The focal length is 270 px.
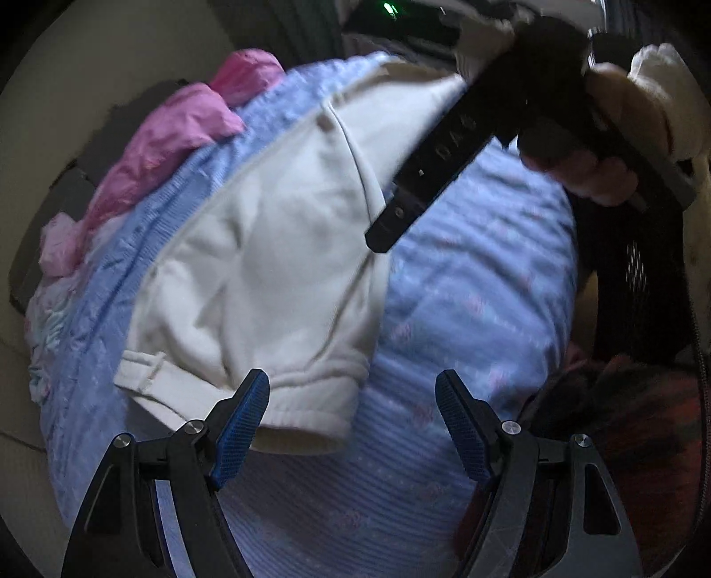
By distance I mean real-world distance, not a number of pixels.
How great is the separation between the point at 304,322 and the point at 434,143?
172 mm

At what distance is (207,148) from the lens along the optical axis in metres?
0.50

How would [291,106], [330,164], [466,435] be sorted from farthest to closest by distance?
[291,106] → [330,164] → [466,435]

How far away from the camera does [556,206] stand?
0.26m

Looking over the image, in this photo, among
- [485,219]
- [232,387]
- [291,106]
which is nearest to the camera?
[232,387]

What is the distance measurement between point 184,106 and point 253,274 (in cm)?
67.0

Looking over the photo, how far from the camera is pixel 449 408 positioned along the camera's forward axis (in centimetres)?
9.2

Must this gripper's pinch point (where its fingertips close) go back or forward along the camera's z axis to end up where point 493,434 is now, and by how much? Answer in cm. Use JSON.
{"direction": "back", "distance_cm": 6.4}

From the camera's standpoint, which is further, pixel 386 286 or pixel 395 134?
pixel 395 134

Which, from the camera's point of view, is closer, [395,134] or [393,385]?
[393,385]

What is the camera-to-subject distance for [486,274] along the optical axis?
0.23m

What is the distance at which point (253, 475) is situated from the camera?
0.603 feet

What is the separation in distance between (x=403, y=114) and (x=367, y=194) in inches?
9.54

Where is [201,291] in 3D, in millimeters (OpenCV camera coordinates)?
(-161, -11, 262)

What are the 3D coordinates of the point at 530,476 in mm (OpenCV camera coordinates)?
(45, 44, 47)

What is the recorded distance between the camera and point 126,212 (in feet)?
1.57

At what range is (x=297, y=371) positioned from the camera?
191 mm

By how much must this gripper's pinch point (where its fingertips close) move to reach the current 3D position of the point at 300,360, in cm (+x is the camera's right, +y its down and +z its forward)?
(-3.7, 0.8, 6.3)

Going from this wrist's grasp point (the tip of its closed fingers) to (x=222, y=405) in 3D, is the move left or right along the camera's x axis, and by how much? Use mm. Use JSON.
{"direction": "left", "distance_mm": 46}

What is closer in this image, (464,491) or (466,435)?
(466,435)

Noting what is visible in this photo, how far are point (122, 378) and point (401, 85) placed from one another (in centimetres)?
70.6

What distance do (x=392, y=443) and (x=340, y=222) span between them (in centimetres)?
20.5

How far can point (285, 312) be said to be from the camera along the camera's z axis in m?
0.23

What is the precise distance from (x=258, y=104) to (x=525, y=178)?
28.15 inches

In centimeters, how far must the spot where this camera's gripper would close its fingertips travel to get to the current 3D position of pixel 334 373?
5.5

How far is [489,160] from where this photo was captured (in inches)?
11.54

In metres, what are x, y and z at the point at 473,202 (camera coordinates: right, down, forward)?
(0.135, -0.109, 0.267)
